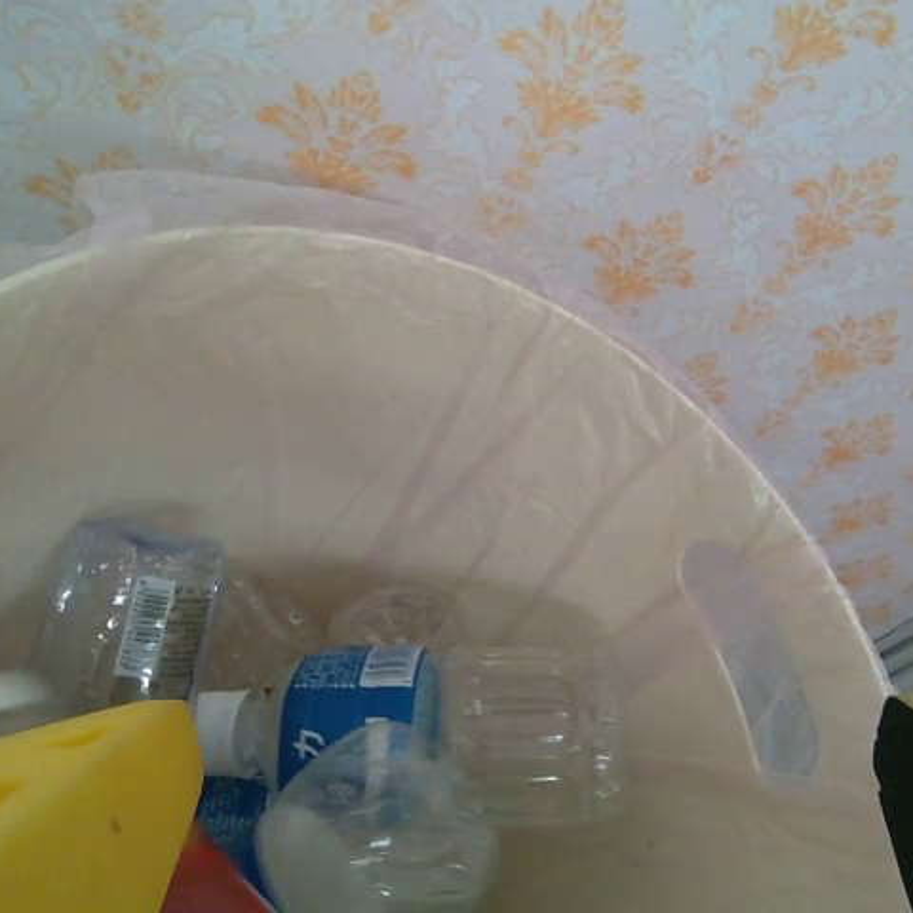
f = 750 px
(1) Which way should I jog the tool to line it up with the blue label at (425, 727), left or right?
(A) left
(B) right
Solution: A
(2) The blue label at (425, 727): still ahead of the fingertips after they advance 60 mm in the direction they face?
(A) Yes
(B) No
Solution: A
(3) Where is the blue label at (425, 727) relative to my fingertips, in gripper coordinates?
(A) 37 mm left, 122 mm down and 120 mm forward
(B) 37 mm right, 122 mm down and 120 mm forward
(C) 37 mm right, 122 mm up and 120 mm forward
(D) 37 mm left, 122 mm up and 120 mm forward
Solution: A
